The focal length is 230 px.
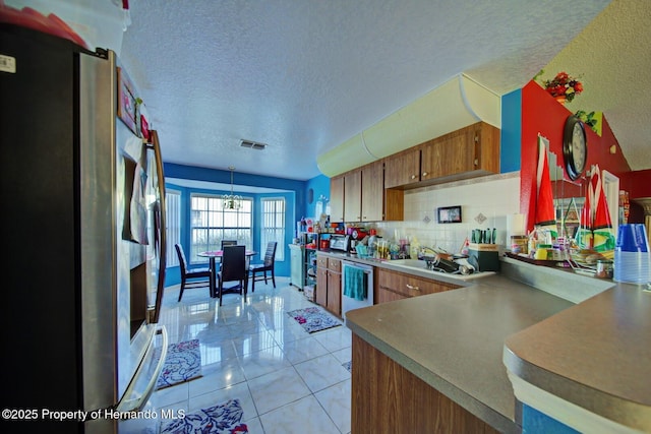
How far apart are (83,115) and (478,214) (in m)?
2.70

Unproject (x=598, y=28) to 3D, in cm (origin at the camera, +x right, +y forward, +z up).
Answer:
(181, 153, 125)

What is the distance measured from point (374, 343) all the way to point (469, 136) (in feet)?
6.48

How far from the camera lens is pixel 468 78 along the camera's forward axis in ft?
5.98

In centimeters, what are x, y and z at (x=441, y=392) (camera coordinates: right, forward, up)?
(30, 60, -45)

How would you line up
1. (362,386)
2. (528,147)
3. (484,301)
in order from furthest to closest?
(528,147) → (484,301) → (362,386)

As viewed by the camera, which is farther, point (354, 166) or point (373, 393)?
point (354, 166)

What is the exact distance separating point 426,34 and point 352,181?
2.23m

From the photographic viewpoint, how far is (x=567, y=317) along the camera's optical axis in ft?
1.83

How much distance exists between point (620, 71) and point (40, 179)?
3665 mm

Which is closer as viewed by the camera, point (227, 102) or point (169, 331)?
point (227, 102)

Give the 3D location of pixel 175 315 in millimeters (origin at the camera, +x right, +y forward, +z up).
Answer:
(-2224, 3418, -1463)

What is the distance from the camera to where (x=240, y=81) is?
1.90m

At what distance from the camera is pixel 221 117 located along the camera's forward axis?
2.53 m

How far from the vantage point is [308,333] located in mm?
2832

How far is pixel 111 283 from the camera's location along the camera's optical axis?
71 centimetres

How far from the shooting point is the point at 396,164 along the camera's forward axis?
2.75m

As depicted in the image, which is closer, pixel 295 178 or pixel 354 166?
pixel 354 166

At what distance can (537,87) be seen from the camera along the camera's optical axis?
2.03 metres

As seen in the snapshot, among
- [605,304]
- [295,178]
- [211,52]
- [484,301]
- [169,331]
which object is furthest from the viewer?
[295,178]

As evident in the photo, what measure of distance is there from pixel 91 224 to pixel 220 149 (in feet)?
10.7

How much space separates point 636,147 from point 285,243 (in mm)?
6390

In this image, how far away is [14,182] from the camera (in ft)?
2.13
